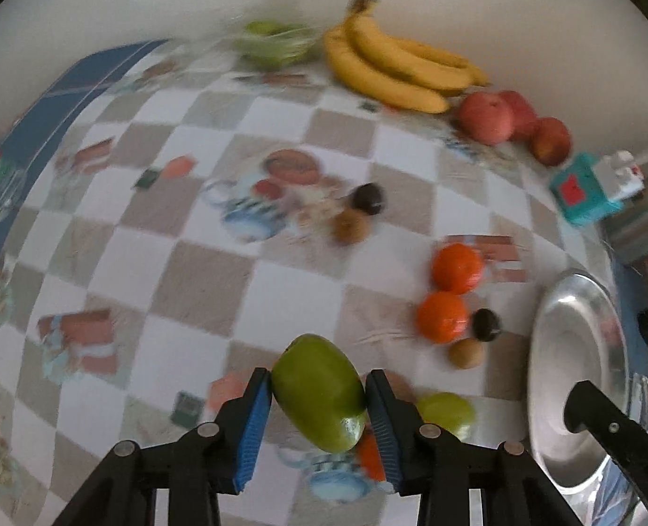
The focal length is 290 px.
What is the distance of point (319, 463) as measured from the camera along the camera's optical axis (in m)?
0.158

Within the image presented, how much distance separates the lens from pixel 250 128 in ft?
0.853

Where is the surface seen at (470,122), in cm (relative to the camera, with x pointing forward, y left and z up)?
(29.2, -17.8, 17.8)

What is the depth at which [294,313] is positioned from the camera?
0.197 meters

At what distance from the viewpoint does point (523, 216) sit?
0.902 feet

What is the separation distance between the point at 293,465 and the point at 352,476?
1.67 inches

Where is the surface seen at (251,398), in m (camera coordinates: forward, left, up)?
(0.094, 0.026, -0.049)

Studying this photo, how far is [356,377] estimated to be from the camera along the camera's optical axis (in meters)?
0.113

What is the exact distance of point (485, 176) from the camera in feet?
0.937

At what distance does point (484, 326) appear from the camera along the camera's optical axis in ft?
0.646

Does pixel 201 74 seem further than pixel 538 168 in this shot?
No

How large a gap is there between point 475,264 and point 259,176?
0.190m

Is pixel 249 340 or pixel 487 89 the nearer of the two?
pixel 249 340

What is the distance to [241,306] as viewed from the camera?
19.4cm

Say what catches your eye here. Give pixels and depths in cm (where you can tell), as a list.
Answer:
- bench (108, 69)
- green mango (319, 394): 10.2 cm

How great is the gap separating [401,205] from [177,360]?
0.717 feet

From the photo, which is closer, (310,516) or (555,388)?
(310,516)

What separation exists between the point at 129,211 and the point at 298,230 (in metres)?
0.152
